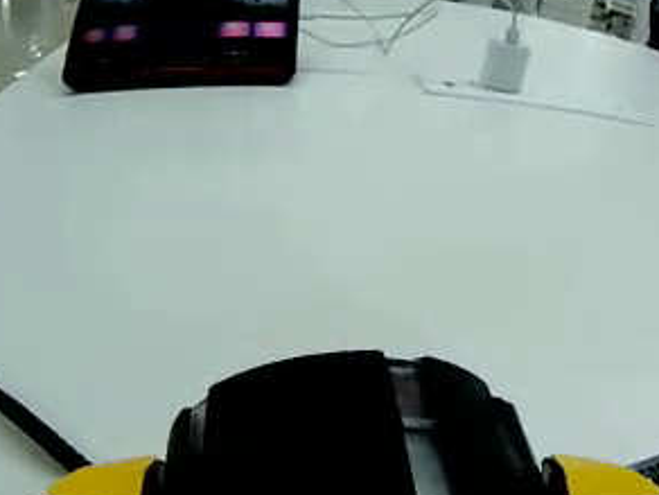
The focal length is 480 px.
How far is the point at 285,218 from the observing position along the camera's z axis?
0.866ft

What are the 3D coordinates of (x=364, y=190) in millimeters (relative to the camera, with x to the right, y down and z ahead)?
(21, -35, 291)

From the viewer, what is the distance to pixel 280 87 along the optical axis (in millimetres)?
420

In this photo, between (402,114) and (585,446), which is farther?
(402,114)

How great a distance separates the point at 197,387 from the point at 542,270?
185mm

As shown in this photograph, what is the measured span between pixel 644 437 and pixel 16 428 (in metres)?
0.256

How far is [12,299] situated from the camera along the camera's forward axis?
0.198m

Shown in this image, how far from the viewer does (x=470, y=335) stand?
0.204 metres

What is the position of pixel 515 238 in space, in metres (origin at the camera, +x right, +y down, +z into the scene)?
(0.109, -0.005, 0.264)

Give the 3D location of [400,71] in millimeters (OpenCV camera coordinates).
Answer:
(74, -190, 485)

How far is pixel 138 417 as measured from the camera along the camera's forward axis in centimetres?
16.2

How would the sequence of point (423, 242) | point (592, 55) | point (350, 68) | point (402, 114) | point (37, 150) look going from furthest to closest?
1. point (592, 55)
2. point (350, 68)
3. point (402, 114)
4. point (37, 150)
5. point (423, 242)

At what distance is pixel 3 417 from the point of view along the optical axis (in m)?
0.150

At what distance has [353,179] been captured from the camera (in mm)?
301

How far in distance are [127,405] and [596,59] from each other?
84.9 centimetres

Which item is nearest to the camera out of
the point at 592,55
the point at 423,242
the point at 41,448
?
the point at 41,448

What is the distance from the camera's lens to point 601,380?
7.23 inches

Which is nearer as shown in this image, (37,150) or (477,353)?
(477,353)

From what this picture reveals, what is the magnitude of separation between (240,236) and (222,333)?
67 mm

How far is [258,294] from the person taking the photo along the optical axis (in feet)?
0.709

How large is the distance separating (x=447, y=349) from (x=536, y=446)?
57mm

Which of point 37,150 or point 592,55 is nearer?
point 37,150

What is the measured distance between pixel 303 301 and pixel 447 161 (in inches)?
6.79
